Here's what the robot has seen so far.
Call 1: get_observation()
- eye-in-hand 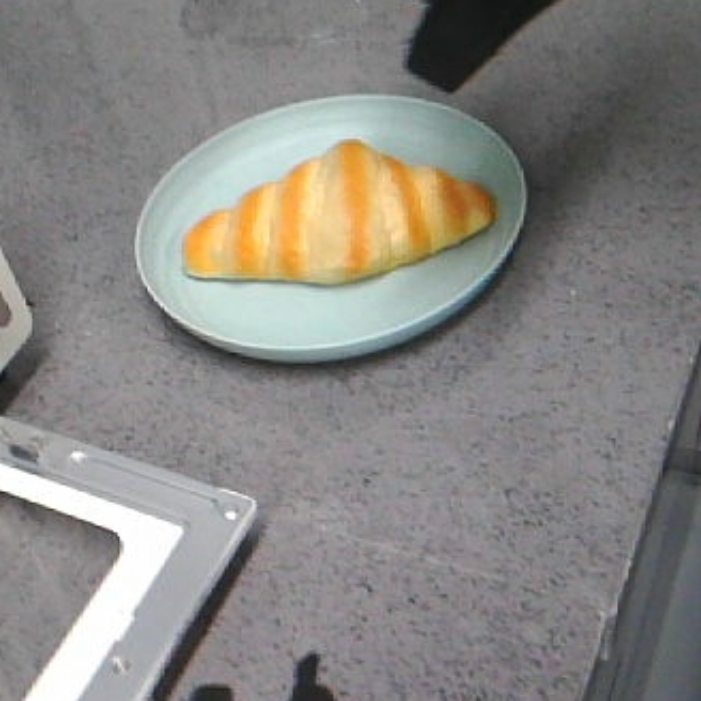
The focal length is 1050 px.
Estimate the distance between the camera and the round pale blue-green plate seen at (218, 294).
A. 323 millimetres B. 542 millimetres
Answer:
B
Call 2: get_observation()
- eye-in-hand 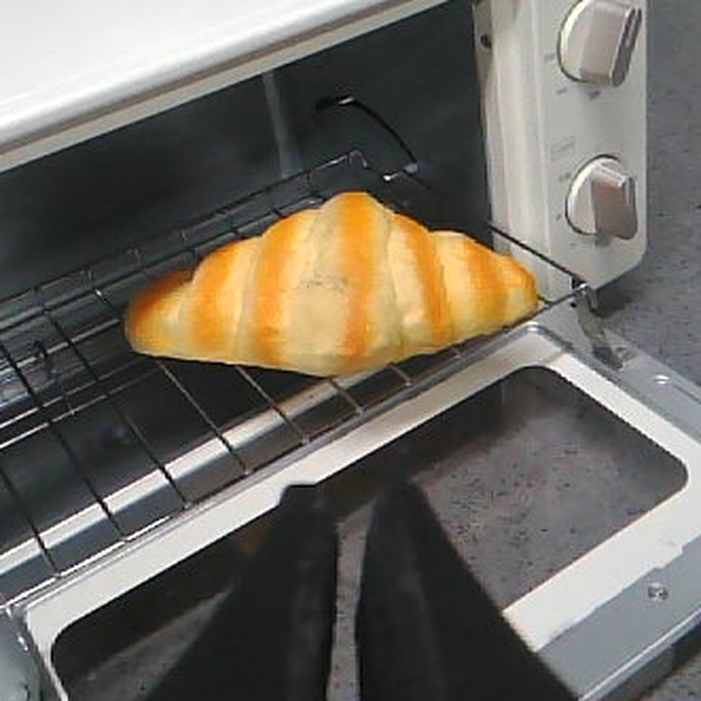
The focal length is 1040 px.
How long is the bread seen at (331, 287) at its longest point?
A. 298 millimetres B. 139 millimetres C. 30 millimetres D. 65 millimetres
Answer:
B
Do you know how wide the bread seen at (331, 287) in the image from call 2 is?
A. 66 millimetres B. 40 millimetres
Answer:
A
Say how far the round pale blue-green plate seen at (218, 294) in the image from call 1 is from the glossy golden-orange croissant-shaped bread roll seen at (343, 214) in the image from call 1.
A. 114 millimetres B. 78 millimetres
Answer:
B
